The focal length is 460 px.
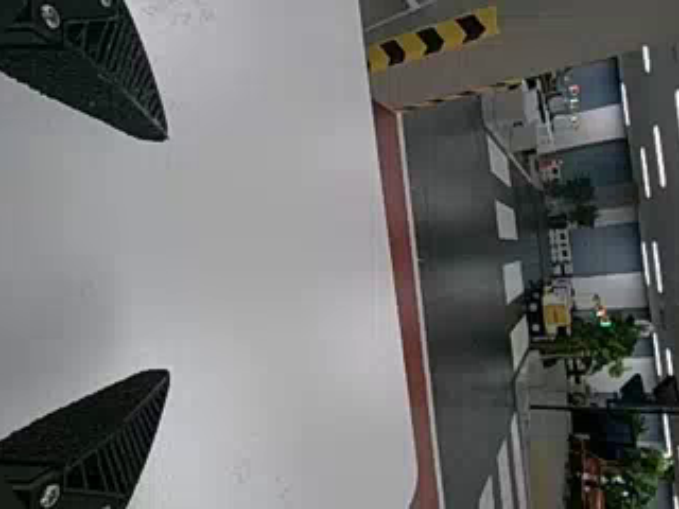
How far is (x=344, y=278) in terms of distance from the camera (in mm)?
464

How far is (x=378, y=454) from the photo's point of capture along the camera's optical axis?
488mm

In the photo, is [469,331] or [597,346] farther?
[597,346]

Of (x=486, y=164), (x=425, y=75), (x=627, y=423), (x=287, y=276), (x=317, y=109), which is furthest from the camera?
(x=627, y=423)

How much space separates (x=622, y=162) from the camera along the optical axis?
11.521m

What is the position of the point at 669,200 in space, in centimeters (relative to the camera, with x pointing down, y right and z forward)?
(-106.5, 647.7, 881.2)

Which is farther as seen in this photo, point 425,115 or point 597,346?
point 597,346

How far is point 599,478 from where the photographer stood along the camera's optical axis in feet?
33.829

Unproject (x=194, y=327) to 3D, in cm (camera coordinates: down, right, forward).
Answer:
(4.5, -8.9, 28.3)

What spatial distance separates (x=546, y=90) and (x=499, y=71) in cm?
869.3

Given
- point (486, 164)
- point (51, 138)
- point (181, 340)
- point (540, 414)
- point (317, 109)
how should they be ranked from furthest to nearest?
point (540, 414) → point (486, 164) → point (317, 109) → point (181, 340) → point (51, 138)

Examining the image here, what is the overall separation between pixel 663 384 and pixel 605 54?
487.3 cm

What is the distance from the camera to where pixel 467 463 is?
369.1 centimetres

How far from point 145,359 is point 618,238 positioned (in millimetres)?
14174

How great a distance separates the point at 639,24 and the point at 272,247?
256.8 cm

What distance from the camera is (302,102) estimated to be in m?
0.429

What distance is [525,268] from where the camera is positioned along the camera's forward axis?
27.280 feet

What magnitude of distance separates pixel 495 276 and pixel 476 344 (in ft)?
5.251

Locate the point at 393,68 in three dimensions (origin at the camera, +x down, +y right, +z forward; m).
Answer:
(-0.956, 0.278, 2.355)

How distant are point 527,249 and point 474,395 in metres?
5.658

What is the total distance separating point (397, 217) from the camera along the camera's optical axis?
293.6 centimetres

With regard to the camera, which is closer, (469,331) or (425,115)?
(425,115)

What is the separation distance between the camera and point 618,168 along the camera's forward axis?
1162.3 cm
